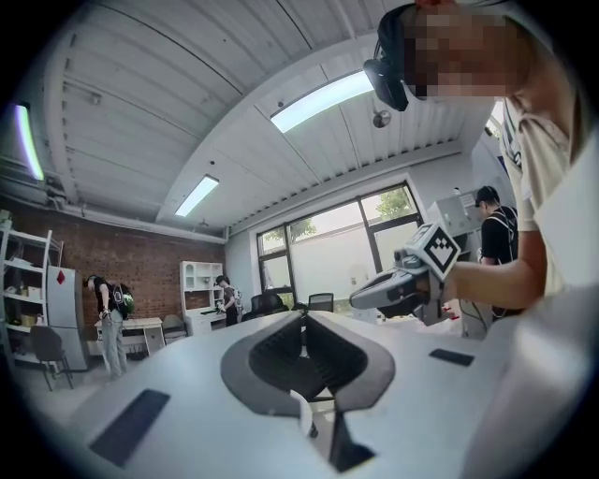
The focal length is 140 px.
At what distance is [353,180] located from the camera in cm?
219.6

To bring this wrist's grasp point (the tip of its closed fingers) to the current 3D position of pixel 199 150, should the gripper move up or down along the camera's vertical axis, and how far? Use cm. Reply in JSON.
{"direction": "up", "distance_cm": 103.1}

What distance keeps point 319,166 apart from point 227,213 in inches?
86.32

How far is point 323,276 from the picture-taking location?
265.9 cm

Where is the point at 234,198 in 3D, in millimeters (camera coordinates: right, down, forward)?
(-1249, -779, 2465)

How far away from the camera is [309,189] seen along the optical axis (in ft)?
8.467

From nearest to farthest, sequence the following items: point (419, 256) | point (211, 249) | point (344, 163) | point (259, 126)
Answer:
point (419, 256), point (259, 126), point (344, 163), point (211, 249)

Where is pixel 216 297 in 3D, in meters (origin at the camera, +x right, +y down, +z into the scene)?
(-2.075, 1.437, 3.047)

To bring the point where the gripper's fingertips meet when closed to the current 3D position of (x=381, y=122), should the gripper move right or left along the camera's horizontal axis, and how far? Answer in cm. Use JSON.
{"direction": "right", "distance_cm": 74.6}

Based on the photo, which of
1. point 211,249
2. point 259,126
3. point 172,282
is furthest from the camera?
point 211,249

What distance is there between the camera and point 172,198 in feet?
6.470

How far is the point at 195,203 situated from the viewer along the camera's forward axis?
5.894 feet

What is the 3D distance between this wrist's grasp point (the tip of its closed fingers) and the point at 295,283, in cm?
293.5

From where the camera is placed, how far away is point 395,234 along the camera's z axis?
2.137 m

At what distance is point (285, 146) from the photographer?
1605mm

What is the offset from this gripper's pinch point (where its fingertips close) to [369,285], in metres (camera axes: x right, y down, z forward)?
(0.105, 0.022, 0.104)

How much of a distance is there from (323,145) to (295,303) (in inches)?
113.37

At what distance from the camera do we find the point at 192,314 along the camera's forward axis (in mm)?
2213

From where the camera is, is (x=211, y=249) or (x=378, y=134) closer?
(x=378, y=134)

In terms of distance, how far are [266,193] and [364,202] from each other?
1.846 metres

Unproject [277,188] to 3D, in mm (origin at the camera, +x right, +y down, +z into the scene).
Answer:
(-418, -930, 2440)

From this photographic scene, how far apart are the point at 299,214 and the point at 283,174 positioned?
0.980 meters

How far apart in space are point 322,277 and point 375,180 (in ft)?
6.580

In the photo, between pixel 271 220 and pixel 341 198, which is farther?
pixel 271 220

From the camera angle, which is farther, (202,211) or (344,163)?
(202,211)

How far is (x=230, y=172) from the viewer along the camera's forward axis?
71.98 inches

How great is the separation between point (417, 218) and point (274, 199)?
264.7 cm
